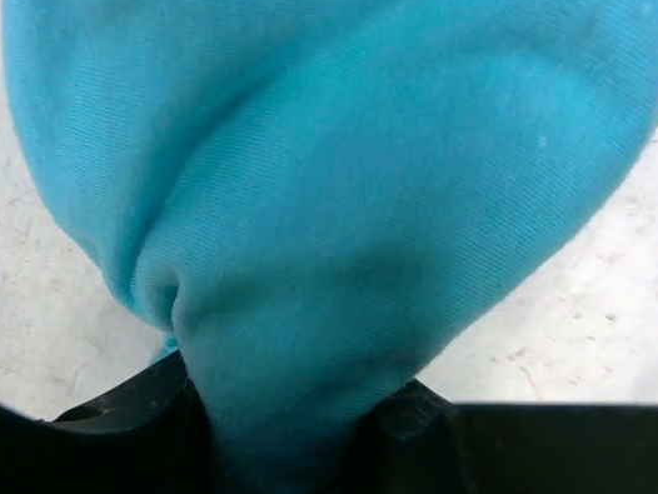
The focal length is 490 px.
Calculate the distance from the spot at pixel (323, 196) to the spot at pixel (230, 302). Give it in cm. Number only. 2.2
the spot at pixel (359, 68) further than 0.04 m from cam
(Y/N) Y
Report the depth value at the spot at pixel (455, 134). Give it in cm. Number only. 7.2
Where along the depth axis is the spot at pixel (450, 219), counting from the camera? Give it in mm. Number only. 73
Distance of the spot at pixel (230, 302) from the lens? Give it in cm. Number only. 7.6
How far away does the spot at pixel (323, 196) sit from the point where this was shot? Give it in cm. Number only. 7.2
